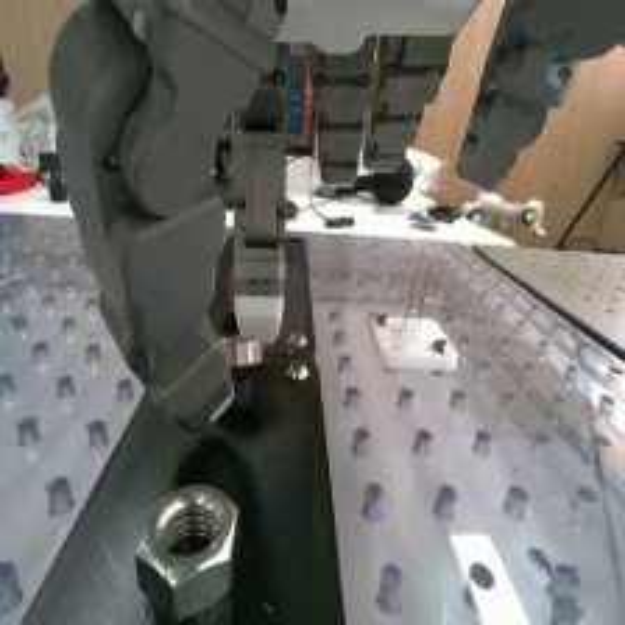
### Depth reading at the spot at [503, 266] (millimeters)?
360 millimeters

### Depth reading at the black strip at [297, 467] (millimeters)?
120 millimeters

### Depth reading at the bearing at [246, 352] (millimeters)?
141 millimeters

### Depth reading at the spot at [422, 551] (millimeters)?
108 millimeters

